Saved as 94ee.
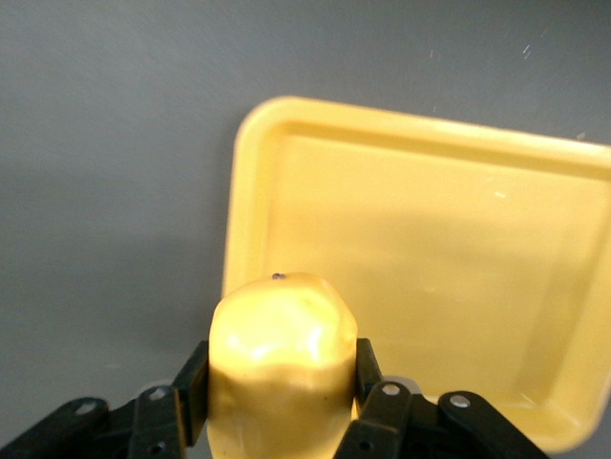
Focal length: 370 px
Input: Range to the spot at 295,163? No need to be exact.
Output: ~27cm
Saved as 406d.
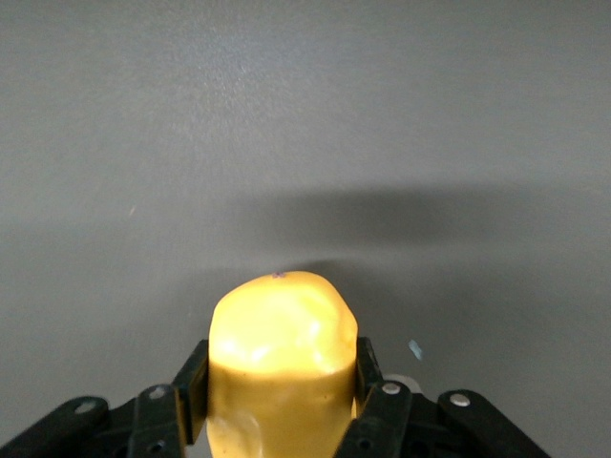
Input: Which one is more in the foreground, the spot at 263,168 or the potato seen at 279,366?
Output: the potato seen at 279,366
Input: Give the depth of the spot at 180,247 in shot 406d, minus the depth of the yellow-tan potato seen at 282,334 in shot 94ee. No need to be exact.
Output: 7cm
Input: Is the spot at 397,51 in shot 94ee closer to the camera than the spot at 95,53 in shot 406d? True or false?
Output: false
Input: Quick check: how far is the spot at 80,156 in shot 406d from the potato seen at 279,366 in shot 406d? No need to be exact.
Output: ~14cm
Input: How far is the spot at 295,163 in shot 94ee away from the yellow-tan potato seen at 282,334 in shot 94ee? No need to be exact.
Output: ~18cm
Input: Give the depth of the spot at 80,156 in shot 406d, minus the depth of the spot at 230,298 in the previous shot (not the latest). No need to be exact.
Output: 5cm
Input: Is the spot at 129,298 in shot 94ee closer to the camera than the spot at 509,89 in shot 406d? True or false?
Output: false
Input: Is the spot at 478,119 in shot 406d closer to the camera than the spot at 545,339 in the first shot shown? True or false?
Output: true
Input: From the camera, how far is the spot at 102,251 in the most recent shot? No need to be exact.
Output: ~19cm
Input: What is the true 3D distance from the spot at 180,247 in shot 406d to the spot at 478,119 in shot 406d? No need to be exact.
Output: ~16cm
